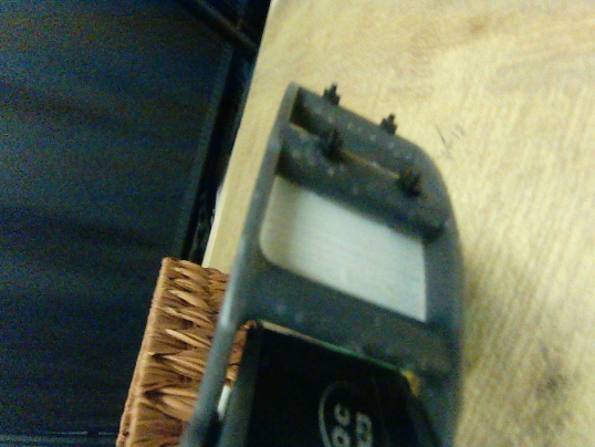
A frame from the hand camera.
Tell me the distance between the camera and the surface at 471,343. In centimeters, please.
The surface at 471,343 sits about 9.7 centimeters away.
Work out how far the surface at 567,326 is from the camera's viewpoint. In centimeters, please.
The depth is 7.6 centimeters.
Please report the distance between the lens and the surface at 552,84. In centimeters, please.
Maybe 9.2 centimeters.
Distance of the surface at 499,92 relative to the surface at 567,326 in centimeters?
About 7.4 centimeters, straight-line.
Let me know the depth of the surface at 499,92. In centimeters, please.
The camera is 10.6 centimeters from the surface at 499,92.
